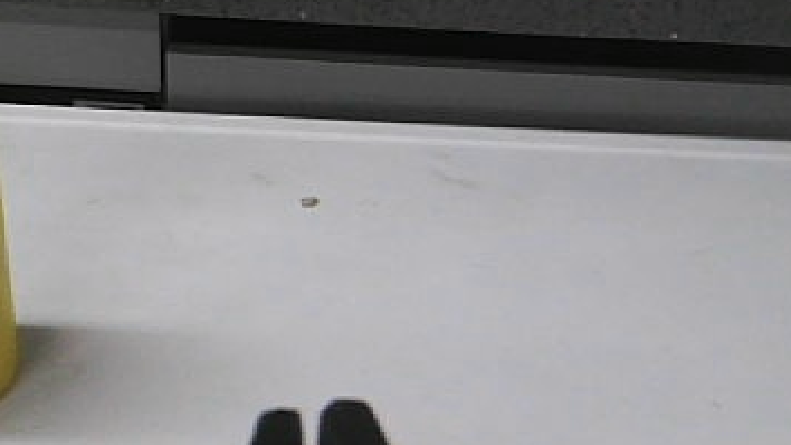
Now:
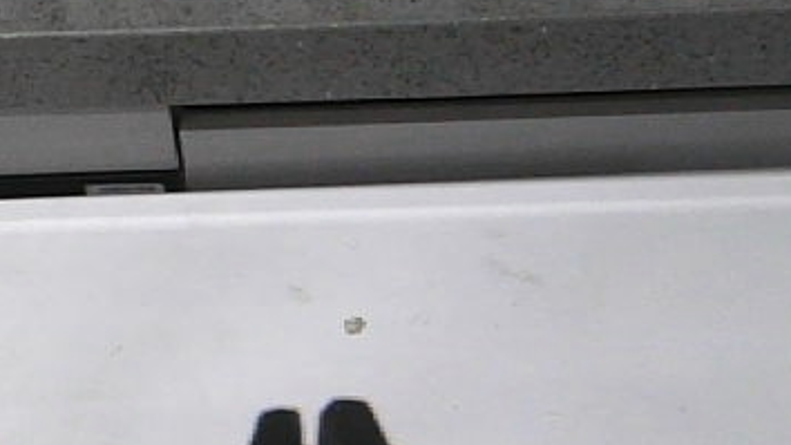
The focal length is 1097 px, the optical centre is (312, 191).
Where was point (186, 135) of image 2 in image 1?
[171, 56]
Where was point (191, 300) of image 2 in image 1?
[163, 176]
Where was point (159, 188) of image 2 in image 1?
[140, 107]
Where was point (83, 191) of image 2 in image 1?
[71, 103]
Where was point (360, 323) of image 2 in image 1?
[315, 201]
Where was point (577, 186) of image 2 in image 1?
[515, 131]
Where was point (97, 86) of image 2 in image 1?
out of view
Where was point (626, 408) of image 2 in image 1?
[546, 267]
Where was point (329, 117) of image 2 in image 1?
[300, 53]
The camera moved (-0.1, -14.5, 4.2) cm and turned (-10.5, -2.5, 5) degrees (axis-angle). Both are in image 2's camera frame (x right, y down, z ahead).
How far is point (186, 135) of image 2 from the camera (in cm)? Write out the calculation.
Same point in image 1: (171, 56)
Lens distortion: small
Without the rotation = (171, 56) rotated by (10.5, 2.5, -5) degrees = (194, -142)
Shift in y = -142 − 135 = -277 px
Pixels from centre = -142 − 191 = -333 px
Depth = (focal length × move down − pixels from centre × move ahead) ÷ shift = (1097 × (-14.5) − (-333) × 4.2) ÷ (-277) = (-15906.5 − (-1398.6)) ÷ (-277) = -14507.9 ÷ (-277) = 52.4 cm
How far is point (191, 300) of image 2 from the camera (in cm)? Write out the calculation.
Same point in image 1: (163, 176)
Lens distortion: small
Without the rotation = (163, 176) rotated by (10.5, 2.5, -5) degrees = (200, -16)
Shift in y = -16 − 300 = -316 px
Pixels from centre = -16 − 191 = -207 px
Depth = (focal length × move down − pixels from centre × move ahead) ÷ shift = (1097 × (-14.5) − (-207) × 4.2) ÷ (-316) = (-15906.5 − (-869.4)) ÷ (-316) = -15037.1 ÷ (-316) = 47.6 cm
